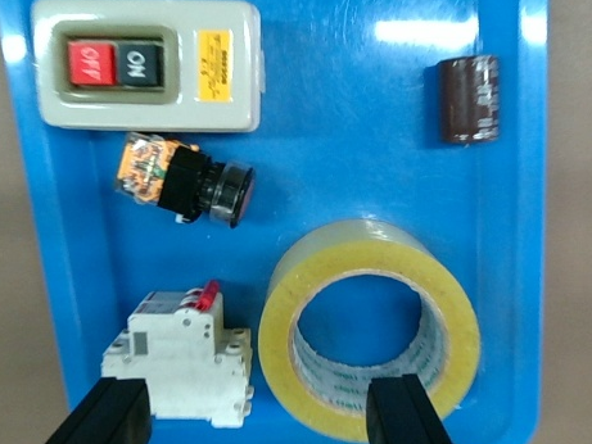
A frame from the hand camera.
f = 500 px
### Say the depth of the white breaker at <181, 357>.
26.6 cm

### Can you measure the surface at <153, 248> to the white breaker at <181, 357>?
6.6 cm

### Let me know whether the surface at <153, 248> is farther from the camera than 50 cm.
No

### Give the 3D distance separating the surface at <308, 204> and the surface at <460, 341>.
10.9 cm

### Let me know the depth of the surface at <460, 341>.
25.1 cm

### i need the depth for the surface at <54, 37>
21.3 cm

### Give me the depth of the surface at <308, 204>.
28.6 cm

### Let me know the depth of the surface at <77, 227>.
26.8 cm

